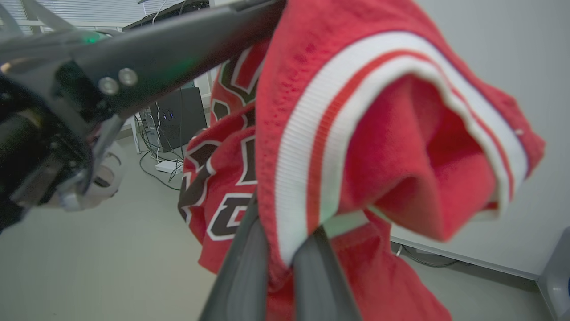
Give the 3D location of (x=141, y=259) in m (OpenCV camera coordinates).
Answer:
(-0.513, 0.361, 0.777)

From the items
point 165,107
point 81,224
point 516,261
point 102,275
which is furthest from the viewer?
point 165,107

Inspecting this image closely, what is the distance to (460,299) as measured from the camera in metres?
0.554

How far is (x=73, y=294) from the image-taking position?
66.1 cm

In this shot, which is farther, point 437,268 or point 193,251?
point 193,251

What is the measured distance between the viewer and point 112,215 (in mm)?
1042

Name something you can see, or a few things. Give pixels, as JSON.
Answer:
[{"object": "jersey", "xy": [356, 133]}]

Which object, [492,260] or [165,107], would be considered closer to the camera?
[492,260]

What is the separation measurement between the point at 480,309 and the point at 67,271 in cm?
131.0

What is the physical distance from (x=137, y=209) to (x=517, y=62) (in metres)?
1.425

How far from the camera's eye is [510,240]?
511 millimetres

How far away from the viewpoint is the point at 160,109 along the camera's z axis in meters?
1.653

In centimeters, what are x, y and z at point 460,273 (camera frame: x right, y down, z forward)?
(52.5, 33.6, 62.1)

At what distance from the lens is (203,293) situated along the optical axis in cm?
63.3

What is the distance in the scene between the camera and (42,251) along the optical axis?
0.848 meters

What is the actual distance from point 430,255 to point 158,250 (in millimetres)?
945

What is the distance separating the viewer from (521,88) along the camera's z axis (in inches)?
15.82

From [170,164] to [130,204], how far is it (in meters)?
0.421
